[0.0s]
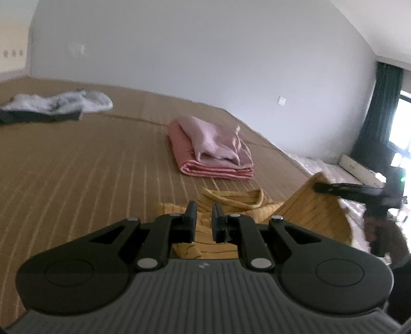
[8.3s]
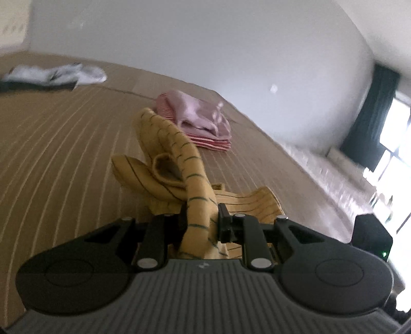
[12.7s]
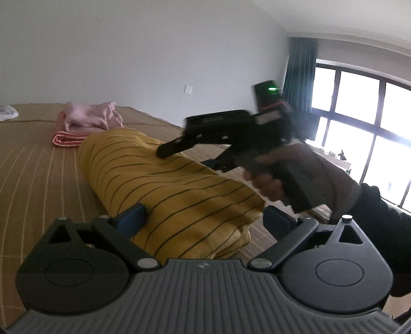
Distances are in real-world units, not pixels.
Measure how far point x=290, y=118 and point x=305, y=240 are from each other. about 7.6 inches
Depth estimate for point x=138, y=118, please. about 41.7 inches
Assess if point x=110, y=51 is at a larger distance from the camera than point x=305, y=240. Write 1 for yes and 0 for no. 1
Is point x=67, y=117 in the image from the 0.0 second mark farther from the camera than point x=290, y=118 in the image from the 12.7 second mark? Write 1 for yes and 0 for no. 1
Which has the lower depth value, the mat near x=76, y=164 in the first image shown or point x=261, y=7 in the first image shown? the mat near x=76, y=164 in the first image shown
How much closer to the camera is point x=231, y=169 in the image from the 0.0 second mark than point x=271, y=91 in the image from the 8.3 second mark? 54.9 inches
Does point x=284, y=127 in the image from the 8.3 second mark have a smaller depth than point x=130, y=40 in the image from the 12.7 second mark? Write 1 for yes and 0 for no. 0
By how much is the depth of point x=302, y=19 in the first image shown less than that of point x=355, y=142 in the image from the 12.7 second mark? 40.7 inches
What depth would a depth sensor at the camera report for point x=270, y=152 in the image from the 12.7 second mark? about 9.5 inches
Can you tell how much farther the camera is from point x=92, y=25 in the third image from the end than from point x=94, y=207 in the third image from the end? about 32.8 inches
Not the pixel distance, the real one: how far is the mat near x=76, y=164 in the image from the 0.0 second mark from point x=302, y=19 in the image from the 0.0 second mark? about 90.9 inches
